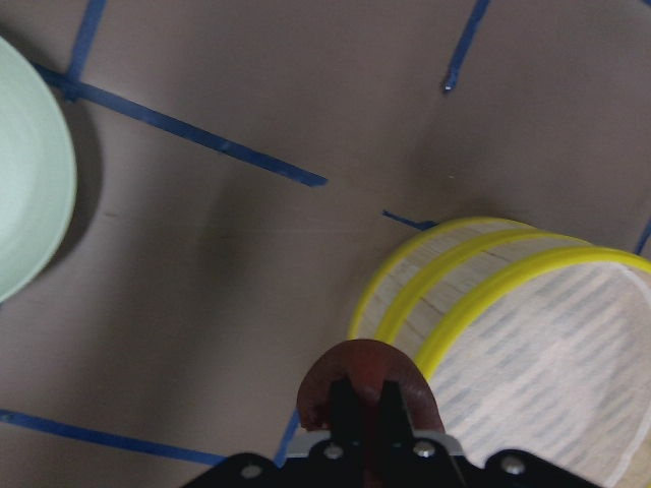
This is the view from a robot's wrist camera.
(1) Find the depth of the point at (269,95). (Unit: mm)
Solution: roughly 321 millimeters
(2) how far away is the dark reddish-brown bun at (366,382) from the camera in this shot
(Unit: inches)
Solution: roughly 5.9 inches
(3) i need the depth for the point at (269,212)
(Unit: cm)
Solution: roughly 34.5 centimeters
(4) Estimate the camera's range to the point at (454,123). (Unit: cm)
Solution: roughly 35.3 centimeters
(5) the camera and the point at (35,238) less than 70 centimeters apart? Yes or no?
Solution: yes
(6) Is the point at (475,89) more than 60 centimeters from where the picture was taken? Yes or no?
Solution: no
